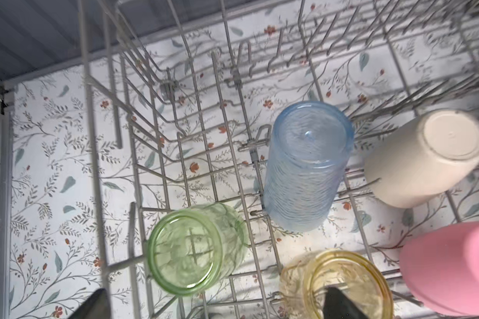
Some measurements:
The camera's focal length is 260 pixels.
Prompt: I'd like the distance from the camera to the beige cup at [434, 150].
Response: 22.2 centimeters.

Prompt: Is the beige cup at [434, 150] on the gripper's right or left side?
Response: Right.

